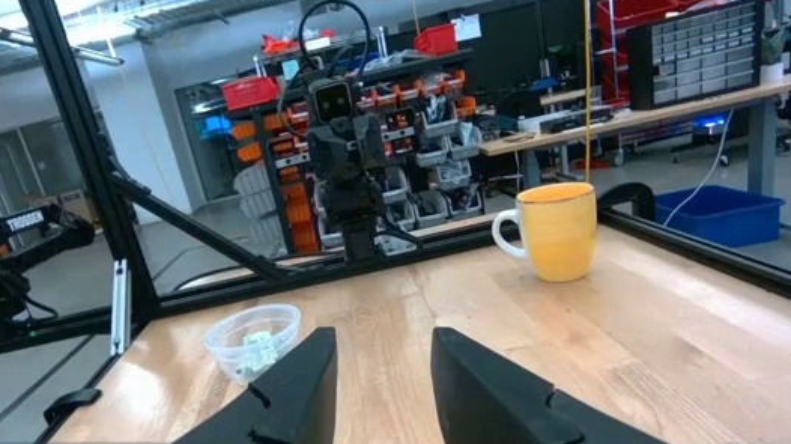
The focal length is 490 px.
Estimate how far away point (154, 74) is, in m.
5.087
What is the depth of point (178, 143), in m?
5.236
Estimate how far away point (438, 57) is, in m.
2.007
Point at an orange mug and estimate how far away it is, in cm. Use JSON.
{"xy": [554, 214], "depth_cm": 52.9}
